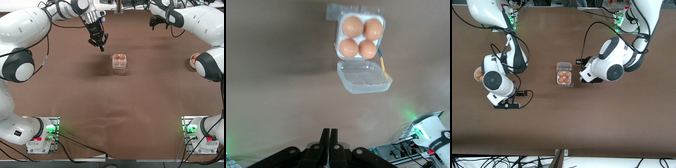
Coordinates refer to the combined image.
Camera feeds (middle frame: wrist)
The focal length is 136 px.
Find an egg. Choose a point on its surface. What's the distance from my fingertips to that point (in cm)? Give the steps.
Where the fingertips would meet: at (330, 136), depth ≈ 16.4 cm
Egg: at (352, 27), depth ≈ 26.4 cm
Forward = object depth - fingertip depth = 26.4 - 16.4 = 10.0 cm
Right of the fingertips ≈ 3.7 cm
Down from the fingertips ≈ -17.6 cm
Straight-line distance = √(forward² + right² + down²) = √(10.0² + 3.7² + (-17.6)²) = 20.6 cm
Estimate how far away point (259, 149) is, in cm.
53.3
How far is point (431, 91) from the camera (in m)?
0.577
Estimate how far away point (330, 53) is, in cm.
34.2
